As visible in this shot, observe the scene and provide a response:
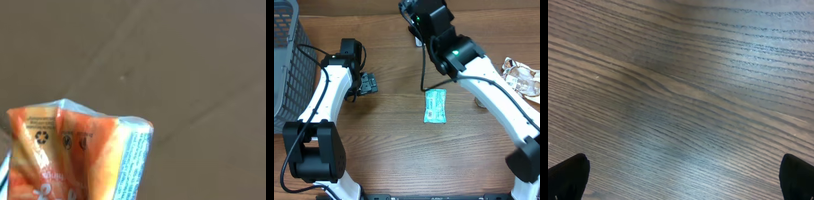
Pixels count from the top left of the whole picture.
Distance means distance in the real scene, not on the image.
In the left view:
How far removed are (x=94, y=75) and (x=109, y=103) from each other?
4.4 cm

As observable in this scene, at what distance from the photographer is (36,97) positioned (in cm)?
41.8

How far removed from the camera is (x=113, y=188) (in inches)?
3.40

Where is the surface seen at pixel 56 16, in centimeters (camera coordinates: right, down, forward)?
(-9.2, -10.0, 34.6)

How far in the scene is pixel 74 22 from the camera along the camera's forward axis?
344 millimetres

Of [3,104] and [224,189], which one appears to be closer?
[224,189]

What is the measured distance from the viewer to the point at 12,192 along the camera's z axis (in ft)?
0.34

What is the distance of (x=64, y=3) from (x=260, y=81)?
22.9 cm

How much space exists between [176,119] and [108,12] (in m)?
0.15

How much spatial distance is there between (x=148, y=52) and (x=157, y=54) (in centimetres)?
1.0

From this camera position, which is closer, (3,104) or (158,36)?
(158,36)

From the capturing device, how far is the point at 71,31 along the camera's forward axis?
1.148 feet

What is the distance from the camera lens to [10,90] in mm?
427

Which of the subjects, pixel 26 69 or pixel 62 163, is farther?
pixel 26 69

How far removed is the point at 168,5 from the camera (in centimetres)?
30.4

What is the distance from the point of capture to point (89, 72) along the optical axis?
0.37 metres

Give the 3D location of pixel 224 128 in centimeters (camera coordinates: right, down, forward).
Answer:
(10.8, 3.5, 35.8)
